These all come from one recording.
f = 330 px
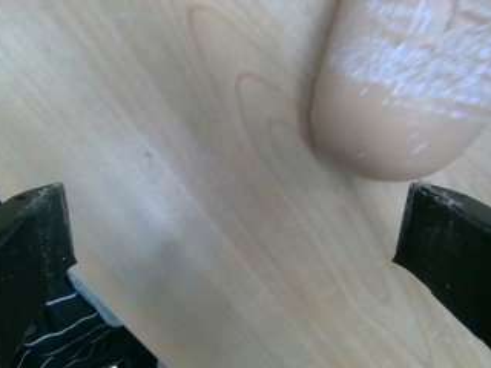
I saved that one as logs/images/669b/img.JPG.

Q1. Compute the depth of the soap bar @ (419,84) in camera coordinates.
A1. 4 in

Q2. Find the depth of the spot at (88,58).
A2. 5 in

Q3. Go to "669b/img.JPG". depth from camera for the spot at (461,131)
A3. 4 in

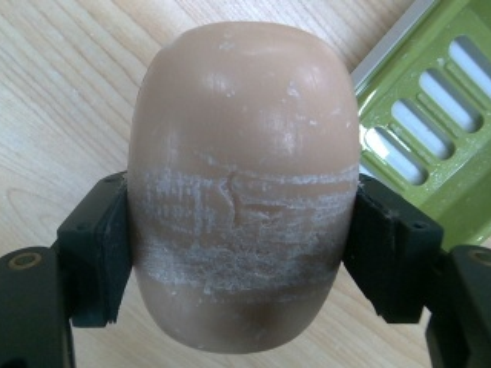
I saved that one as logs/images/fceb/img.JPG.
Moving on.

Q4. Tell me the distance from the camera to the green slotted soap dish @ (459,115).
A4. 7 in

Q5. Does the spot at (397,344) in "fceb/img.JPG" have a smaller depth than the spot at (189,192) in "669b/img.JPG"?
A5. No

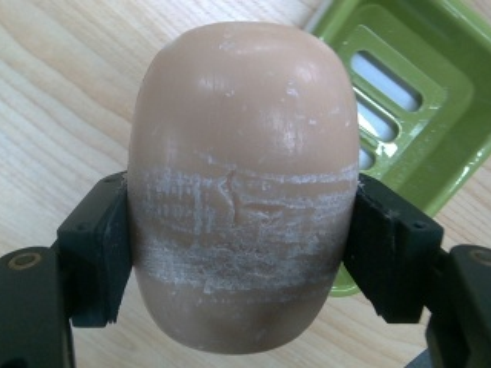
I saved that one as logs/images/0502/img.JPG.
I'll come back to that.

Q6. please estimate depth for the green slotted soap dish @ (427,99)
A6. 7 in

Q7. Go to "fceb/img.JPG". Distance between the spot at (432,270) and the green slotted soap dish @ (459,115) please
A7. 5 in

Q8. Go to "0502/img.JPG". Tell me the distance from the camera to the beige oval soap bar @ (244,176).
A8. 3 in

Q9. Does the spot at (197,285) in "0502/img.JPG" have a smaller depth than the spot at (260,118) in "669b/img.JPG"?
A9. Yes

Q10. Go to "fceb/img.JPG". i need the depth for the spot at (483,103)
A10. 7 in

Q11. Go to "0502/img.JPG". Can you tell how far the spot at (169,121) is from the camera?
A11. 3 in

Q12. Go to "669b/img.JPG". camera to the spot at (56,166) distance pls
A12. 6 in

